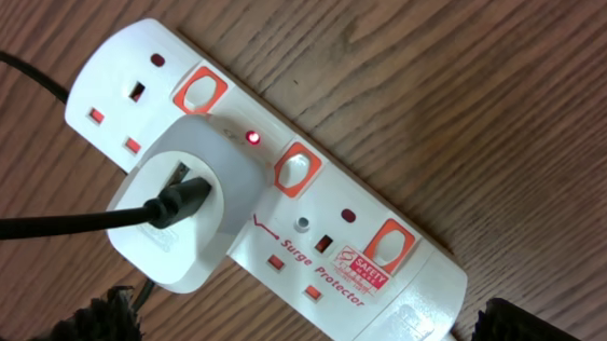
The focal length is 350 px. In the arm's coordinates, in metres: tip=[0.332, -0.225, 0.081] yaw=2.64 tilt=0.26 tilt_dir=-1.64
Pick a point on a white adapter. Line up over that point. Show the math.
White adapter: at (194, 249)
Spot straight below the gripper: (330, 238)
Error right in the picture ≈ -0.048 m
Error up in the picture ≈ 0.004 m
Picture right, in the arm's axes = (cos(yaw), sin(yaw)) = (cos(2.64), sin(2.64)) = (-0.877, 0.481)
Picture up, in the arm's axes = (-sin(yaw), cos(yaw)) = (-0.481, -0.877)
Move = error right × picture right + error up × picture up = -0.048 × (-0.877, 0.481) + 0.004 × (-0.481, -0.877) = (0.040, -0.027) m
Target = tip + move = (0.332, -0.225) + (0.040, -0.027) = (0.372, -0.252) m
Length of the move = √(0.040² + (-0.027)²) = 0.048 m
Lined up already (within 0.02 m)? 0.048 ≥ 0.02, so no
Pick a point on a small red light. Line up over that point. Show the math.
Small red light: at (252, 136)
Spot straight below the gripper: (330, 238)
Error right in the picture ≈ -0.034 m
Error up in the picture ≈ 0.044 m
Picture right, in the arm's axes = (cos(yaw), sin(yaw)) = (cos(2.64), sin(2.64)) = (-0.877, 0.481)
Picture up, in the arm's axes = (-sin(yaw), cos(yaw)) = (-0.481, -0.877)
Move = error right × picture right + error up × picture up = -0.034 × (-0.877, 0.481) + 0.044 × (-0.481, -0.877) = (0.009, -0.055) m
Target = tip + move = (0.332, -0.225) + (0.009, -0.055) = (0.341, -0.280) m
Length of the move = √(0.009² + (-0.055)²) = 0.056 m
Lined up already (within 0.02 m)? 0.056 ≥ 0.02, so no
